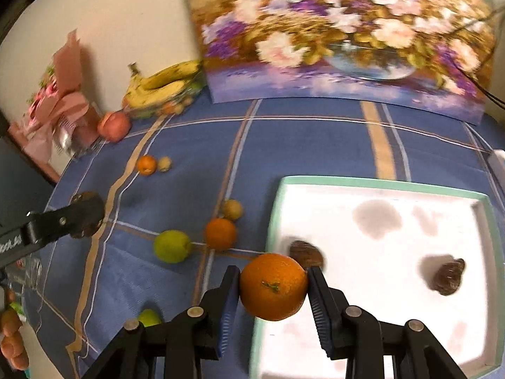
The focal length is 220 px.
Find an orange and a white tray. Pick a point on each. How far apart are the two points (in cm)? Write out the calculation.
Orange: pixel (273, 282), depth ~ 9.9 cm
White tray: pixel (384, 237), depth ~ 21.6 cm
Gap in the image plane ~ 12.5 cm
Depth gap = 21.6 - 9.9 = 11.7 cm
Distance = sqrt(gap in the image plane**2 + depth gap**2) = sqrt(12.5**2 + 11.7**2) = 17.1 cm
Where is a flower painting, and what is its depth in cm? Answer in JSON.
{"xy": [288, 40], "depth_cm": 27.3}
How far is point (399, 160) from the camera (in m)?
0.252
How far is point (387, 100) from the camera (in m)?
0.317
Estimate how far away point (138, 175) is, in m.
0.328
